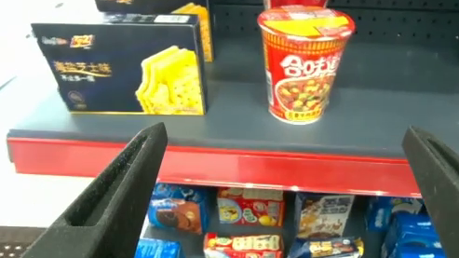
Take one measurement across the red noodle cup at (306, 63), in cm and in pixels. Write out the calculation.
Real span ≈ 11.8 cm
Edges: (306, 6), (306, 123)
Span in pixels = 123 − 6 = 117 px
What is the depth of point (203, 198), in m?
0.65
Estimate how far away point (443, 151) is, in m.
0.11
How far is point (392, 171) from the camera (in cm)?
29.6
